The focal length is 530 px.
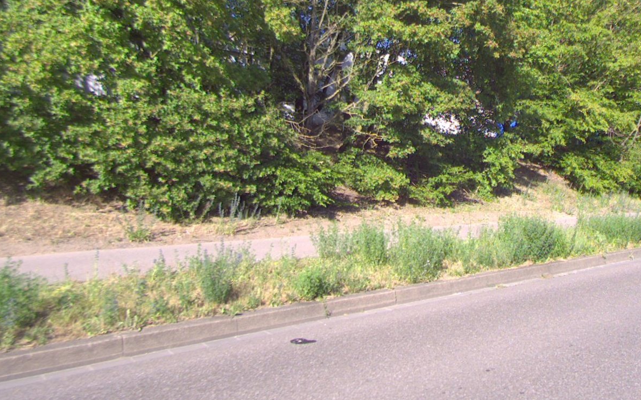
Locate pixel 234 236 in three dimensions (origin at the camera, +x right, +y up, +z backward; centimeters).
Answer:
(-149, -62, -983)

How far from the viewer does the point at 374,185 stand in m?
12.8

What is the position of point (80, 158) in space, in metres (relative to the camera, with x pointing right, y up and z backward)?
(-3.90, 0.67, -9.35)

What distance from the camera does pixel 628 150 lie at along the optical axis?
2123 cm

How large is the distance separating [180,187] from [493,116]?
10287mm

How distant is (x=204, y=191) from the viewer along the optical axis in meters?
10.1

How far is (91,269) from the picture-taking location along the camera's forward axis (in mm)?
6961

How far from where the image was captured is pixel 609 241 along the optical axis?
386 inches

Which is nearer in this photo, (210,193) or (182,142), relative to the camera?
(182,142)

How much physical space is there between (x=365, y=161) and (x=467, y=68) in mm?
5130

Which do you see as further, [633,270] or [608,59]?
[608,59]

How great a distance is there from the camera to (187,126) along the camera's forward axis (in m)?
9.48

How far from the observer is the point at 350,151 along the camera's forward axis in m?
14.9

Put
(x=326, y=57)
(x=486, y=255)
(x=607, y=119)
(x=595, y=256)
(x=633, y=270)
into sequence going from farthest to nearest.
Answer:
(x=607, y=119) → (x=326, y=57) → (x=595, y=256) → (x=633, y=270) → (x=486, y=255)

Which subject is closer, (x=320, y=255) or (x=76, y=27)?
(x=320, y=255)

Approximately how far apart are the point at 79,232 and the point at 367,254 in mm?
4711

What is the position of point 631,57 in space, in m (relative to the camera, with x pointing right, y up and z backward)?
(12.06, 5.34, -19.24)

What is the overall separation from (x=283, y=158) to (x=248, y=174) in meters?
0.84

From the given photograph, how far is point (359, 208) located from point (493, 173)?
5205mm

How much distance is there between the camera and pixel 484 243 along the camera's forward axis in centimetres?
888

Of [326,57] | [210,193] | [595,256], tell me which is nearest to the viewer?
[595,256]

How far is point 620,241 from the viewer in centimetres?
983

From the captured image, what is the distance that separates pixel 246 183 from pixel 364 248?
13.8ft
